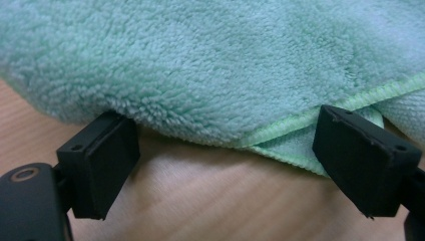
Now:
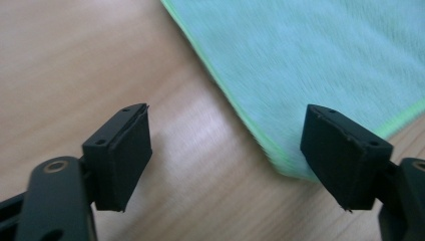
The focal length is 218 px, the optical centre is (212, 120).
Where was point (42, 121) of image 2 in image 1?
hidden
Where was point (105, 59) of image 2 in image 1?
hidden
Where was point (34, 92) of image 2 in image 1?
hidden
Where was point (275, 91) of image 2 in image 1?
hidden
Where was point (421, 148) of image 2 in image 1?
out of view
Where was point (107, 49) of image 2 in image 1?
hidden
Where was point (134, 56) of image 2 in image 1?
hidden
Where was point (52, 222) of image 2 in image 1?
on the gripper
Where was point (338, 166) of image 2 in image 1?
on the gripper
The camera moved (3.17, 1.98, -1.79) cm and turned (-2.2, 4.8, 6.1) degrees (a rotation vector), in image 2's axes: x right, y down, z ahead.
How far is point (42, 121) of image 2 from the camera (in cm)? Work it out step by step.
In image 1: hidden, so can't triangulate
Depth ≈ 11.3 cm
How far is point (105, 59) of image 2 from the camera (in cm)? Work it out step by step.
In image 1: hidden, so can't triangulate
Depth ≈ 13.0 cm
